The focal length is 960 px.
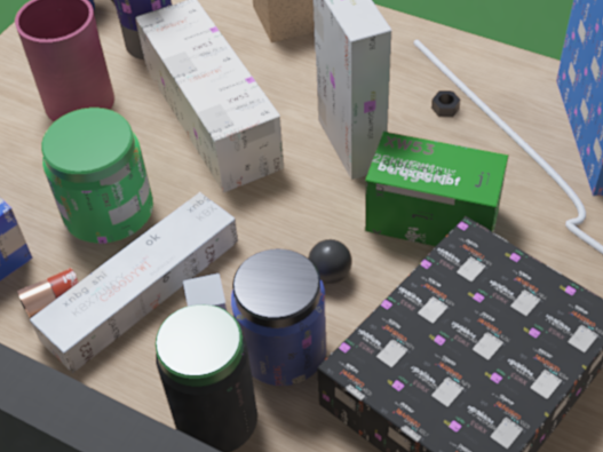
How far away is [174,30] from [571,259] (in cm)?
45.0

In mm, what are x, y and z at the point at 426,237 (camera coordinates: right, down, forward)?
(113, 10, 869)

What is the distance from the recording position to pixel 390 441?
2.372 feet

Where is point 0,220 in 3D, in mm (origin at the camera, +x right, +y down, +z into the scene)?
(-259, -5, 829)

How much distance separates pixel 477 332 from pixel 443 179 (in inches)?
5.95

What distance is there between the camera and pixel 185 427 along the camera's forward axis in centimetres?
72.0

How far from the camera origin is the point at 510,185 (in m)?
0.919

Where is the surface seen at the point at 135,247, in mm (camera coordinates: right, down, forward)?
(-146, 19, 846)

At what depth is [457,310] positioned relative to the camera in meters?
0.759

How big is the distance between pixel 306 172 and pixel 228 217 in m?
0.114

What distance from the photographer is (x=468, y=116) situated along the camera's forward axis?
3.217 ft

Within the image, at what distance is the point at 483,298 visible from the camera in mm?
766

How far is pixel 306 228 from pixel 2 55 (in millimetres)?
424

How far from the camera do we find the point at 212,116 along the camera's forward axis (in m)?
0.892

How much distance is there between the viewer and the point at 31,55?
0.930 meters

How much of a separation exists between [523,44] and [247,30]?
1.228 meters

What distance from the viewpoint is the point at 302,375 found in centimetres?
77.9

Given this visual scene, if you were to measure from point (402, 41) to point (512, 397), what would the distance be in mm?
483
